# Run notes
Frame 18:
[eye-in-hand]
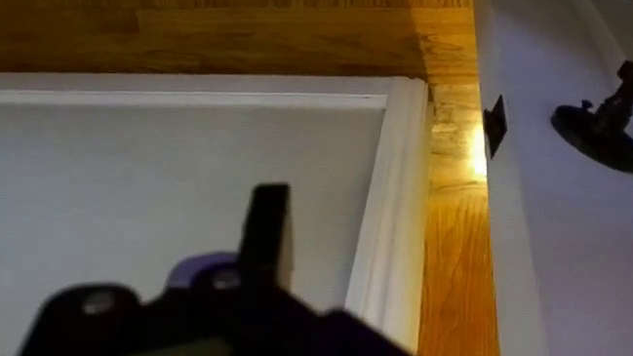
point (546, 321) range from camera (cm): 28
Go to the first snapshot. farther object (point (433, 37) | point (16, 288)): point (433, 37)
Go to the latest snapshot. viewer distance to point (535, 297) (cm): 29
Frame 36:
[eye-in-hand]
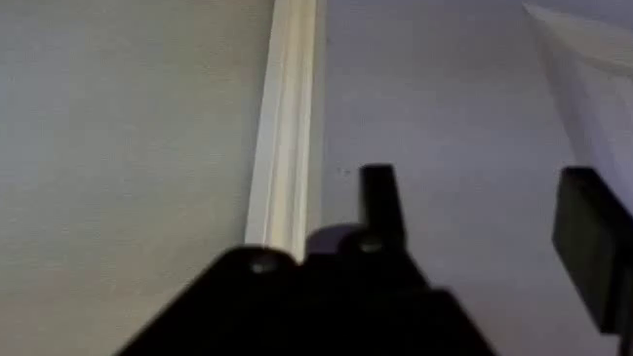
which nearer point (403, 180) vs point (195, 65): point (403, 180)
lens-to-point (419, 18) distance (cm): 34
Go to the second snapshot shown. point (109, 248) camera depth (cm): 75
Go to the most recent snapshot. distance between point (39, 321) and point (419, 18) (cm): 52
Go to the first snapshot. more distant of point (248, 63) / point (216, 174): point (248, 63)
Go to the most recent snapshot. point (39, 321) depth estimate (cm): 69
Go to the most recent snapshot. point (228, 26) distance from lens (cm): 103
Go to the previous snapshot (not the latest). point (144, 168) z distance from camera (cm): 122
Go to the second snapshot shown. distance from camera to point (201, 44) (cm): 101
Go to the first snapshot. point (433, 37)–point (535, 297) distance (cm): 122
